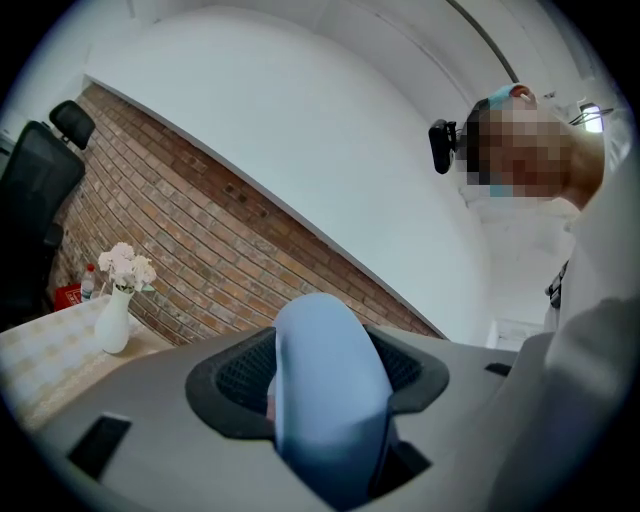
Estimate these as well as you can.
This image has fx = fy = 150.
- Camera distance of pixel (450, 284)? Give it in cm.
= 105.8
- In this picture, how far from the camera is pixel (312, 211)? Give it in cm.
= 62.1
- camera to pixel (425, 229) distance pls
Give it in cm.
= 89.2
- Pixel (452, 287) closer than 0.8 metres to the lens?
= No
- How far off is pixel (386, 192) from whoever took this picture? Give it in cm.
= 76.4
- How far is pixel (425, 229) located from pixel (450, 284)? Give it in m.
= 0.621
